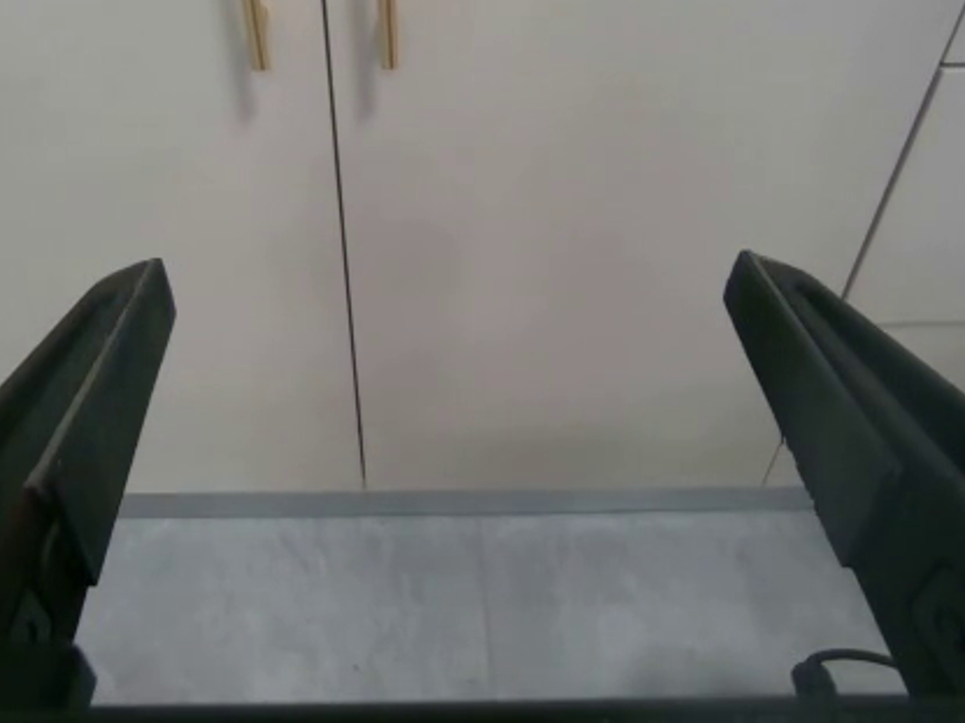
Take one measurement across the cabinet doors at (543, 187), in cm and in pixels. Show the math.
Actual span ≈ 37.7 cm
Edges: (349, 187), (880, 187)
Span in pixels = 880 − 349 = 531 px
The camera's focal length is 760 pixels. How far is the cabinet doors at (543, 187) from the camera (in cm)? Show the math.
Distance = focal length × actual span / span in pixels = 760 × 37.7 / 531 = 54.0 cm
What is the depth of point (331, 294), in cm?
58.6
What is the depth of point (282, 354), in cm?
62.5
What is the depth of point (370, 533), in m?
0.81
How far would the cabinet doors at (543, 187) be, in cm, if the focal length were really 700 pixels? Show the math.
Distance = focal length × actual span / span in pixels = 700 × 37.7 / 531 = 49.7 cm
